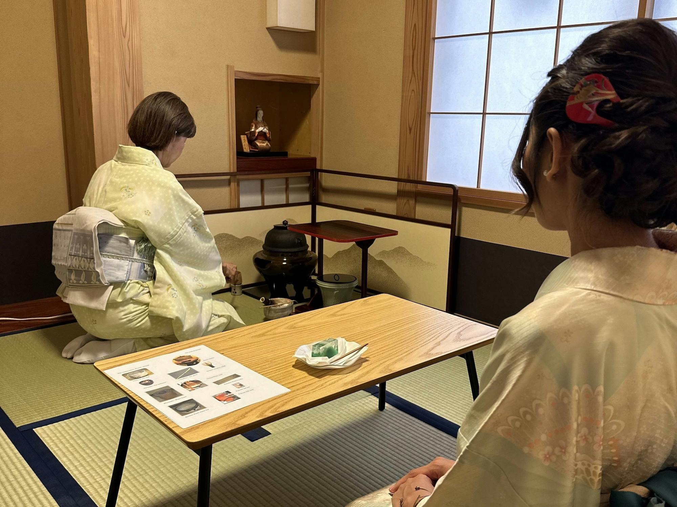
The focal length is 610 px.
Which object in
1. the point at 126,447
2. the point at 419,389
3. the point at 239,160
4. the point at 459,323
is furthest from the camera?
the point at 239,160

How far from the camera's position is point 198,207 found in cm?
291

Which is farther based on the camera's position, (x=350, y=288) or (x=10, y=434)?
(x=350, y=288)

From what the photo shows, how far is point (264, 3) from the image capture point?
13.3 ft

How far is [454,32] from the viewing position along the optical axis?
3580mm

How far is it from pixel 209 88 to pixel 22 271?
1.61m

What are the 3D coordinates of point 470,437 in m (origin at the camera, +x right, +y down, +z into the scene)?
(0.17, 0.24, 0.80)

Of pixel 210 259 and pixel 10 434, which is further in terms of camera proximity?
pixel 210 259

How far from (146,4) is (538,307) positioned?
3449 mm

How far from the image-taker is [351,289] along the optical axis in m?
3.65

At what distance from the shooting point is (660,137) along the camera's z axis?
27.9 inches

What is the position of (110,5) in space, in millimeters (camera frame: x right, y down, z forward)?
(-1241, -1353, 3314)

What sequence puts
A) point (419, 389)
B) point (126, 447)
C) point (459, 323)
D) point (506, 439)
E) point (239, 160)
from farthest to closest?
1. point (239, 160)
2. point (419, 389)
3. point (459, 323)
4. point (126, 447)
5. point (506, 439)

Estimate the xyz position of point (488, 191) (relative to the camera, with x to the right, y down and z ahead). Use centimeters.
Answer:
(84, -35, 343)

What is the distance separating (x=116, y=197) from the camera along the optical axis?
109 inches

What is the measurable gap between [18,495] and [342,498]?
1001 mm

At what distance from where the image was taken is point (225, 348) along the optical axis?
5.74 ft

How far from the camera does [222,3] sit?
384 cm

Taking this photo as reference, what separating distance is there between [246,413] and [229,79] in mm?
3043

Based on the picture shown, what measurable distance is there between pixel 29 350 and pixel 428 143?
8.30 ft

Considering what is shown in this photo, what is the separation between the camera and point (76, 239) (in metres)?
2.69

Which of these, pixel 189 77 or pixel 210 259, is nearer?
pixel 210 259

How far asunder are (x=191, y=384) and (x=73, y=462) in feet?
2.88
